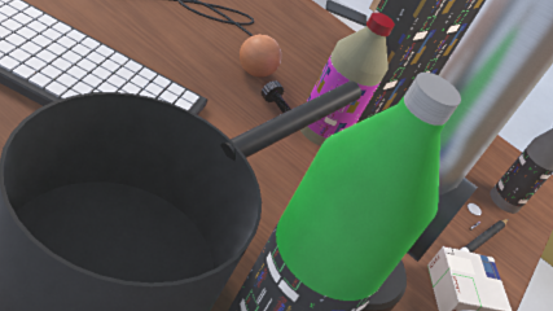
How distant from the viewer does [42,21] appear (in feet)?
2.495

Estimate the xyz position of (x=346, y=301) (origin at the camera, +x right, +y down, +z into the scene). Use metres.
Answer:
(0.049, 0.100, 0.442)

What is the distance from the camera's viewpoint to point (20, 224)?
0.441m

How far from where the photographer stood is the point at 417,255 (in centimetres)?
55.4

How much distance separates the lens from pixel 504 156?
964mm

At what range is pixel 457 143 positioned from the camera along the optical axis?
0.492m

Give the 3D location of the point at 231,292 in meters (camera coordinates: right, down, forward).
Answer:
(-0.041, 0.127, 0.607)

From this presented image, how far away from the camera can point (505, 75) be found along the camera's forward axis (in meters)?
0.444

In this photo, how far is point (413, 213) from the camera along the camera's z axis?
0.393 meters

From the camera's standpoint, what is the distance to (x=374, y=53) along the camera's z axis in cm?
73.3

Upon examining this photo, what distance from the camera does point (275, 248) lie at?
457mm
